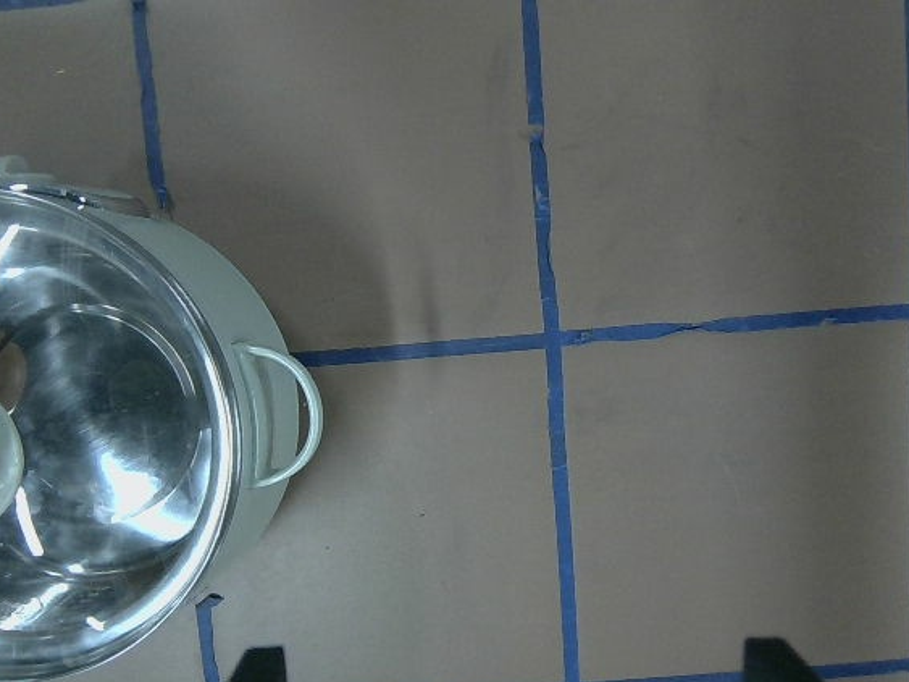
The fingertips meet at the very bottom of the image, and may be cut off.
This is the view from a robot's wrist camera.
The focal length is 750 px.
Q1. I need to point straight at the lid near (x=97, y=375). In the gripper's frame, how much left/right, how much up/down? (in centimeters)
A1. left: 22.6 cm and up: 3.9 cm

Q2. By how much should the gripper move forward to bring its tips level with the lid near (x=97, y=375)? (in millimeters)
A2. 291 mm

